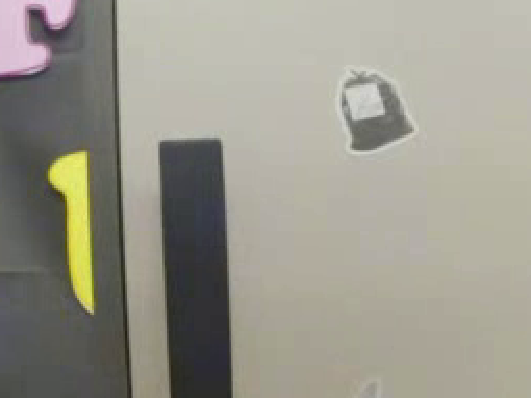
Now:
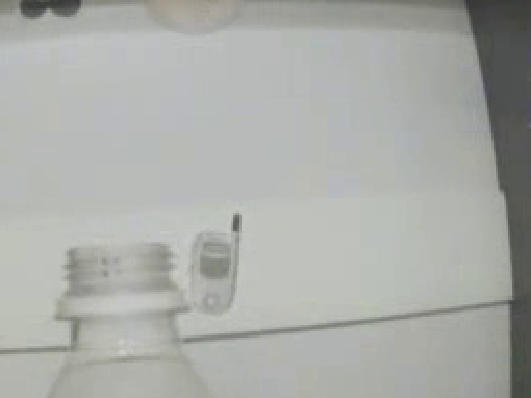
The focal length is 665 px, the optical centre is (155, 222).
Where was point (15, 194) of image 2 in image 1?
hidden
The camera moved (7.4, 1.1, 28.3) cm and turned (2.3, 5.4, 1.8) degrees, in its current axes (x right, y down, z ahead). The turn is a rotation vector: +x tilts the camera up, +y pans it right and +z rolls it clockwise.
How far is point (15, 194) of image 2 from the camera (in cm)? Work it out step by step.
Match in image 1: hidden, so can't triangulate
Estimated depth ≈ 36.6 cm
